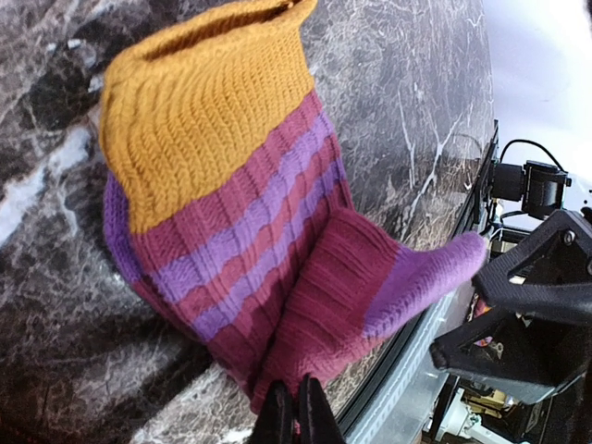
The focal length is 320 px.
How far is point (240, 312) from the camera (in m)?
0.087
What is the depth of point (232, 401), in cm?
11.4
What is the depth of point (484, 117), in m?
0.421
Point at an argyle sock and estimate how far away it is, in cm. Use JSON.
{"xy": [363, 284], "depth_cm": 9.9}
